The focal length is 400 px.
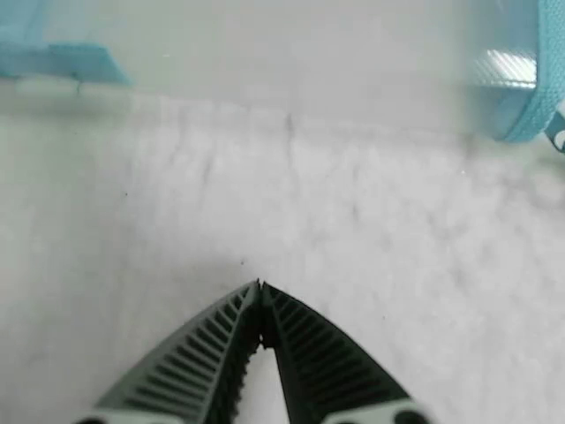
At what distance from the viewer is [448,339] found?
0.496 ft

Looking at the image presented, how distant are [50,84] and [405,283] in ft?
0.554

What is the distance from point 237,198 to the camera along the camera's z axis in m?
0.166

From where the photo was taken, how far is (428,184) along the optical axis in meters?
0.164

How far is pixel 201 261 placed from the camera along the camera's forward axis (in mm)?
161

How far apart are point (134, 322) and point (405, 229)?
0.369ft

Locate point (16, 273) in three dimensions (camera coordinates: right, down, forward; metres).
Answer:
(-0.103, 0.027, 0.161)

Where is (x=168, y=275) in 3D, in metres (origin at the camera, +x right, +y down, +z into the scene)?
(-0.042, 0.027, 0.160)

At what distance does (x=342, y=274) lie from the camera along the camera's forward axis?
6.23 inches

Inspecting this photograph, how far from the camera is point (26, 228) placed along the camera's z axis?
0.539 ft

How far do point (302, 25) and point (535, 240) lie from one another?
0.128m

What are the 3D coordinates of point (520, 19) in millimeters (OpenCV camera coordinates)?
(98, -74, 159)

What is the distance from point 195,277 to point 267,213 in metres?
0.038

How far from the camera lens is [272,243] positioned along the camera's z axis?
0.530 feet

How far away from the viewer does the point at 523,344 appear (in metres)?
0.150

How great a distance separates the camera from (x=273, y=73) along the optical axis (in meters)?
0.174

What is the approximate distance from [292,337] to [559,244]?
11.9cm

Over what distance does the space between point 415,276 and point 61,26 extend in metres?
0.181
